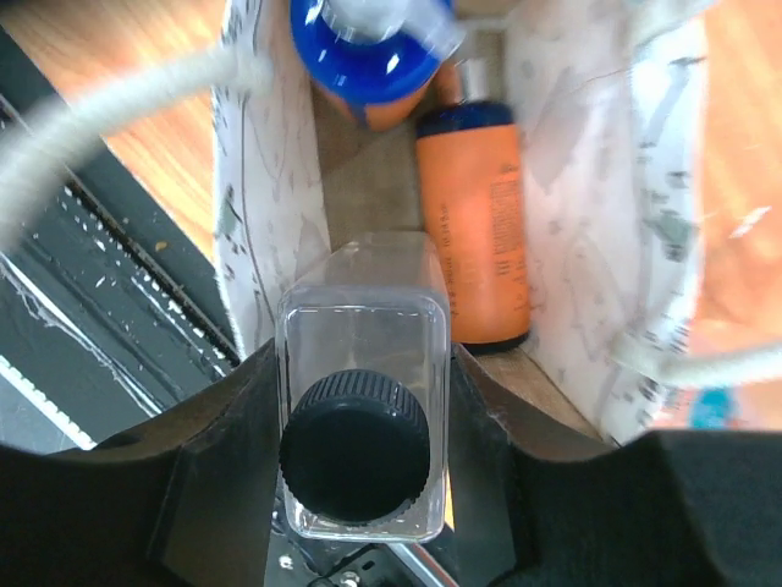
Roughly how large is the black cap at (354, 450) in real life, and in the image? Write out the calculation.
Physical size ≈ 3.5 cm
Opposite edges: (354, 369), (354, 524)
Size in the image = 524 − 369 = 155 px
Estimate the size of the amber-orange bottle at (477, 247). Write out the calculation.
Physical size ≈ 15.9 cm
Opposite edges: (460, 61), (488, 352)
Size in the image = √((488 − 460)² + (352 − 61)²) = 292 px
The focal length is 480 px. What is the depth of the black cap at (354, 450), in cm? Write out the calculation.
Distance from the camera = focal length × physical size / size in the image = 480 × 3.5 / 155 = 10.8 cm
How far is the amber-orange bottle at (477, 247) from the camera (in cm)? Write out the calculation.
Distance from the camera = focal length × physical size / size in the image = 480 × 15.9 / 292 = 26.1 cm
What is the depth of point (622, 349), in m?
0.184
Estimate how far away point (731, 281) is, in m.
0.319
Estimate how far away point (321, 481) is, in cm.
10.8
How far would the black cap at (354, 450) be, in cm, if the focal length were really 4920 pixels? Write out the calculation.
Distance from the camera = focal length × physical size / size in the image = 4920 × 3.5 / 155 = 111.1 cm
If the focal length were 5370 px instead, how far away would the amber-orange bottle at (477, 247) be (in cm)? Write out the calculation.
Distance from the camera = focal length × physical size / size in the image = 5370 × 15.9 / 292 = 292.4 cm
